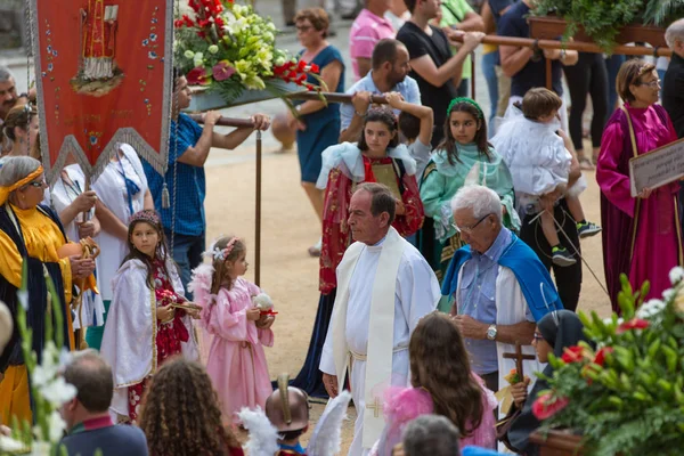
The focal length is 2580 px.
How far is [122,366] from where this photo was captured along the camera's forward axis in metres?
15.1

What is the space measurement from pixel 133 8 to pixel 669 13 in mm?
5066

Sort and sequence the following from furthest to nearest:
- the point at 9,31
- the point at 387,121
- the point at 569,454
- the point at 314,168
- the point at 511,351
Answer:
the point at 9,31 > the point at 314,168 > the point at 387,121 > the point at 511,351 > the point at 569,454

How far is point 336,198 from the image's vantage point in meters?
16.2

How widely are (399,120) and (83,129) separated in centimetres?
403

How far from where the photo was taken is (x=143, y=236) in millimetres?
14961

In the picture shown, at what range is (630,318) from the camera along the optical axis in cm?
922

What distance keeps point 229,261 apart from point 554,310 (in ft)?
11.4

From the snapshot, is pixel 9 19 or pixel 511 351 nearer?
pixel 511 351

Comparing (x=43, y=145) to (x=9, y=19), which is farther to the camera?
(x=9, y=19)

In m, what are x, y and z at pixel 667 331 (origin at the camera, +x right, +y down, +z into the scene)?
(1.15, 0.36, 9.12)

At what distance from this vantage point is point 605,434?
8.63 metres

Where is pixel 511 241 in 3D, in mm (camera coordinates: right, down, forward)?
(871, 67, 13281)

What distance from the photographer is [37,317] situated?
1441 cm

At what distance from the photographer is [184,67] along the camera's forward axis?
17531 mm

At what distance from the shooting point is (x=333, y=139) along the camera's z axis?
24.0 meters

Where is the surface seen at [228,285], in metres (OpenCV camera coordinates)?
(-0.69, 0.35, 15.62)

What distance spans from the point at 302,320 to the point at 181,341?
5.39 m

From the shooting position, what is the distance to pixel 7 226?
14117 mm

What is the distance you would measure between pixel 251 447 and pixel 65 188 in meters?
5.83

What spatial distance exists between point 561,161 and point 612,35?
1776 millimetres

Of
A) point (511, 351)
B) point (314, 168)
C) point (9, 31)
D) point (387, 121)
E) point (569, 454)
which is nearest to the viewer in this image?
point (569, 454)
